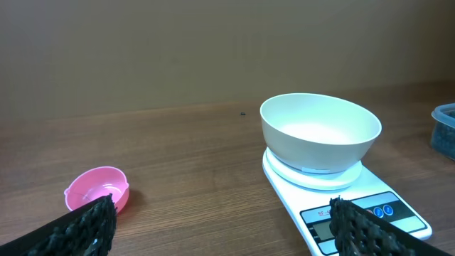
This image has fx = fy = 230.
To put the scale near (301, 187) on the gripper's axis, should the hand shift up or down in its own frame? down
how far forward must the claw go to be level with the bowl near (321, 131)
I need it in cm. approximately 29.3 centimeters
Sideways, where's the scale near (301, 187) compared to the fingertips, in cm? 10.1 centimeters to the right
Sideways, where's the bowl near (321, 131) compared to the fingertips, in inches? 6.5 inches to the right
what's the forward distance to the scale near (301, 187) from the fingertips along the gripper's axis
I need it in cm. approximately 17.8 centimeters
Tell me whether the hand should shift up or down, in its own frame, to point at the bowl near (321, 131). down
